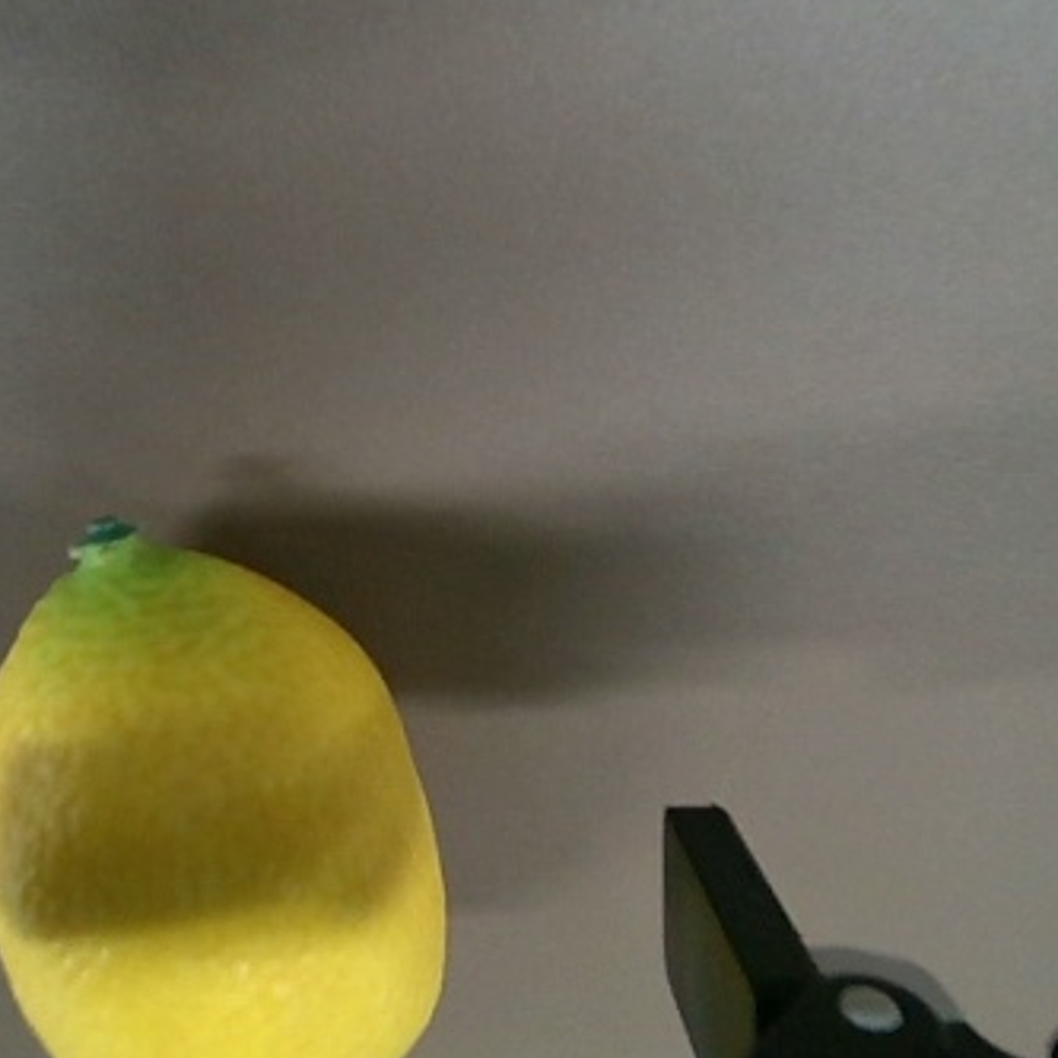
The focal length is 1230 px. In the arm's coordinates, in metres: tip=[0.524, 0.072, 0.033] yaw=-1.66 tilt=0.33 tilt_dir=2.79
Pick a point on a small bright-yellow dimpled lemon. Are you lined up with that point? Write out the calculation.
Small bright-yellow dimpled lemon: pixel (204, 856)
Where the gripper would land: (305, 827)
Error right in the image ≈ -0.008 m
Error up in the image ≈ 0.015 m (measured in the arm's xy plane; from this camera angle, the point appears below the landing spot)
Image right, in the arm's axes = (cos(yaw), sin(yaw)) = (cos(-1.66), sin(-1.66)) = (-0.089, -0.996)
Image up, in the arm's axes = (-sin(yaw), cos(yaw)) = (0.996, -0.089)
Move = error right · image right + error up · image up = -0.008 · (-0.089, -0.996) + 0.015 · (0.996, -0.089) = (0.016, 0.007) m
Goal = tip + move = (0.524, 0.072) + (0.016, 0.007) = (0.540, 0.079) m
Distance to move = √(0.016² + 0.007²) = 0.017 m
Lined up (within 0.02 m)? 0.017 < 0.02, so yes
